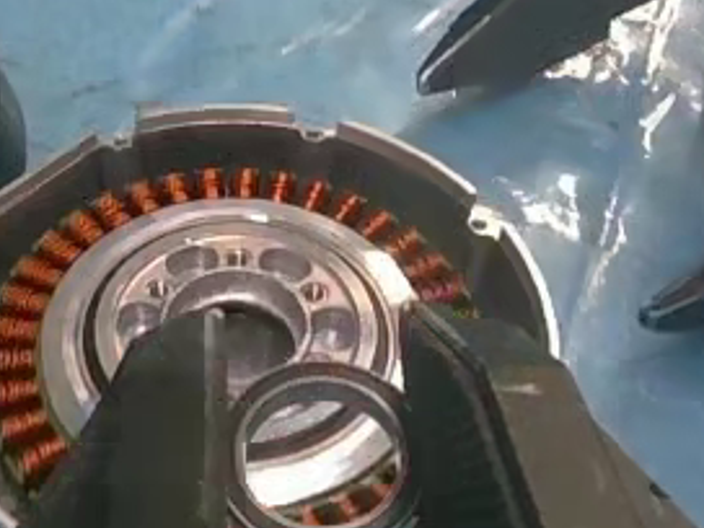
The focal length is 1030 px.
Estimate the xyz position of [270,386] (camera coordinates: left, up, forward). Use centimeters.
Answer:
(0.9, -1.4, 11.4)

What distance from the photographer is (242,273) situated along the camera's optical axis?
6.38 inches

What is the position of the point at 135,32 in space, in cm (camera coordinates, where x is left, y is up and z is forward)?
(5.3, 5.6, 24.5)

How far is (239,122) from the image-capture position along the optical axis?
7.02 inches

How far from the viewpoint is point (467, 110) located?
0.24 metres

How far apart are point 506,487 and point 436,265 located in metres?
0.10

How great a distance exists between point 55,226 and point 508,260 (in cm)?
7.5

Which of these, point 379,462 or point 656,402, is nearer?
point 379,462

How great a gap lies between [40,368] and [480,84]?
13.3 centimetres

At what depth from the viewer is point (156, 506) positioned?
0.223 ft

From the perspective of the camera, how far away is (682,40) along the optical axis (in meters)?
0.27

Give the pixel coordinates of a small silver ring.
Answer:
[319,472]

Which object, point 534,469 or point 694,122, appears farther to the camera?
point 694,122

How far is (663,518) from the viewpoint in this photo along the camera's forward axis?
0.232 feet

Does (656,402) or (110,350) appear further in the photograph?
(656,402)

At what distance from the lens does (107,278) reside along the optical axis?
0.520 ft

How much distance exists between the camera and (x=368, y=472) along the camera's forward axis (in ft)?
0.46

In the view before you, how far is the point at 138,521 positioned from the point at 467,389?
2.9 cm
